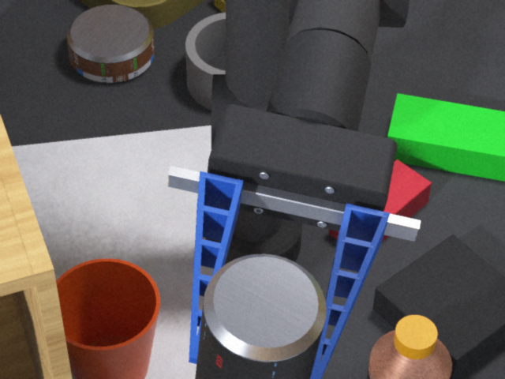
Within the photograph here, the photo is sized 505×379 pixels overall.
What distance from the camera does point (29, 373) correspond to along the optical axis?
1037 mm

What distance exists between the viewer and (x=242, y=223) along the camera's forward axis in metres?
1.08

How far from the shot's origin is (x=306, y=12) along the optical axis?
721 mm

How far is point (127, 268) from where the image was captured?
101.8 centimetres

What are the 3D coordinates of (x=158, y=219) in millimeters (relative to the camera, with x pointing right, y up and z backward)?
(-84, -26, -1160)

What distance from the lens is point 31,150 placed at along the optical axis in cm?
121.3

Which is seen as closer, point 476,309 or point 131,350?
point 131,350

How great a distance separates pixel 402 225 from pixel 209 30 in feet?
2.12

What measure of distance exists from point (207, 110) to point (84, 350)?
0.36 meters

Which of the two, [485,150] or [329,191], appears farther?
[485,150]

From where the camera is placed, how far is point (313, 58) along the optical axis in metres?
0.69

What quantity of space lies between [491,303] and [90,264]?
32.9 cm

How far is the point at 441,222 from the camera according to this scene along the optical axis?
45.77 inches

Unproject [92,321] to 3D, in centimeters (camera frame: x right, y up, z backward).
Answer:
(-13.0, -10.8, -105.5)

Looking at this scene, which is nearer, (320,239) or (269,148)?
(269,148)

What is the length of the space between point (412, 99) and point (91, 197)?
12.31 inches

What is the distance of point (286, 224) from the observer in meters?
1.11
